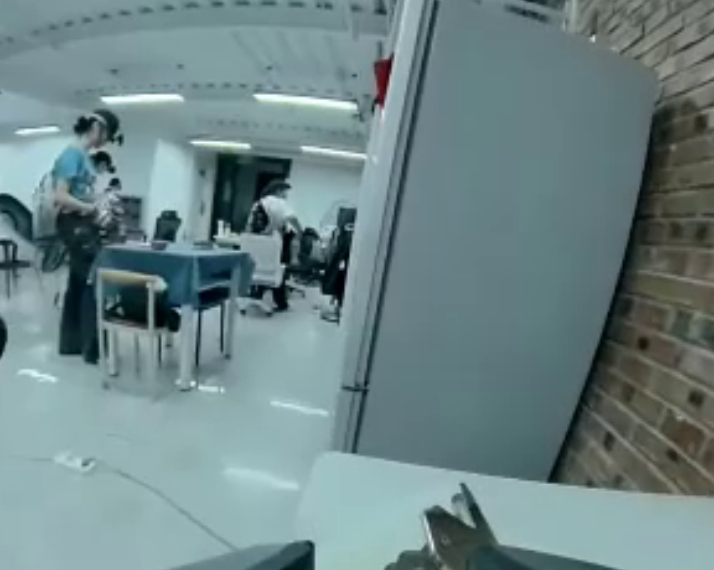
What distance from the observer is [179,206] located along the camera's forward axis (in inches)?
155.38

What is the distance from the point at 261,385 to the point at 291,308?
7.316ft

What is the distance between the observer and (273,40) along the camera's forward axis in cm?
315.7

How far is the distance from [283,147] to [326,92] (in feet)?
2.349

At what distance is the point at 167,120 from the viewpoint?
384.7 centimetres

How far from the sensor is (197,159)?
12.806 ft

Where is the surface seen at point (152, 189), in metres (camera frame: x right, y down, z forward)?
(-2.232, -1.101, 3.929)

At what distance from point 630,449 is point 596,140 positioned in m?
0.631

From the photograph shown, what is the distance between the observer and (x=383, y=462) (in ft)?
1.294

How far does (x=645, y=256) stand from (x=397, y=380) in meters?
0.611

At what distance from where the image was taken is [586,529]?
29.8cm

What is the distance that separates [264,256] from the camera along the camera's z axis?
367.6 cm

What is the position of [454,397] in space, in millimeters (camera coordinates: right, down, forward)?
(206, 235, 738)

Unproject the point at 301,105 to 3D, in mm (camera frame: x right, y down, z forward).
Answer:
(-571, -1825, 3728)

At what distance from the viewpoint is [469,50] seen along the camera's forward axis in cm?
65.6

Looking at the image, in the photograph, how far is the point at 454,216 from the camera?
69.6cm

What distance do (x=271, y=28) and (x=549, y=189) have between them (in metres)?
3.212

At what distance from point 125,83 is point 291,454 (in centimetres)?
455.0

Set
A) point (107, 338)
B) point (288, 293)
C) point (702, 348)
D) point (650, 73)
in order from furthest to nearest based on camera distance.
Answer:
point (288, 293) > point (107, 338) > point (650, 73) > point (702, 348)

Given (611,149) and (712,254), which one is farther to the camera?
(611,149)

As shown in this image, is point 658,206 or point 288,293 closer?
point 658,206

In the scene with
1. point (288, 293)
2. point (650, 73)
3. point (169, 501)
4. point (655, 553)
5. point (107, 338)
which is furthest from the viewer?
point (288, 293)

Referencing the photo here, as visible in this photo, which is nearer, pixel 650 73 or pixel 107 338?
pixel 650 73
